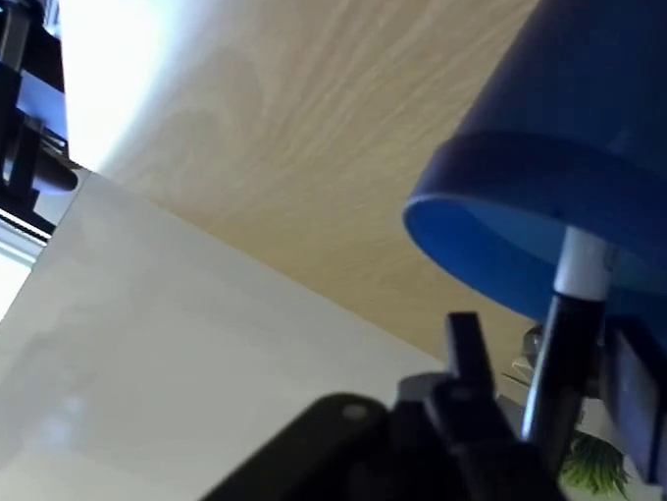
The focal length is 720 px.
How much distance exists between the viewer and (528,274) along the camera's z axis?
0.624 feet

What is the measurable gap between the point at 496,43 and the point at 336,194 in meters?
0.25

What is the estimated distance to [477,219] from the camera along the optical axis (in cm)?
18.6

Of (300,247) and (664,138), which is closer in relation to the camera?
(664,138)

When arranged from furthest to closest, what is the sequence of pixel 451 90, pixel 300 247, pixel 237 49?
1. pixel 300 247
2. pixel 237 49
3. pixel 451 90

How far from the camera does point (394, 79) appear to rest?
298mm

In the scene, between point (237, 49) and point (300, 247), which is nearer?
point (237, 49)

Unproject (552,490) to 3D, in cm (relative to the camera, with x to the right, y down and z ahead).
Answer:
(2.8, 3.1, 9.0)

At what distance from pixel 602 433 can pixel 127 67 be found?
479 mm

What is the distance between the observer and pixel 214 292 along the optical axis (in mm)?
997

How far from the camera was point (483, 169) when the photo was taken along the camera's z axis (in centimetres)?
13.9

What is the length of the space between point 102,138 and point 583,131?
0.58m

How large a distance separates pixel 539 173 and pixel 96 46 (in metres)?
0.37

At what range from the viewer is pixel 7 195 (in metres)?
1.46

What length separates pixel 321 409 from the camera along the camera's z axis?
121mm

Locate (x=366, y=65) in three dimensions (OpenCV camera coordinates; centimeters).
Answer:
(1.4, -7.6, 29.9)

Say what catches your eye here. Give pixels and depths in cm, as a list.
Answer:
- dark blue cup [651, 58]: 13.4 cm
- marker [564, 361]: 15.6 cm

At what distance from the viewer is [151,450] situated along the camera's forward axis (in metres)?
0.95
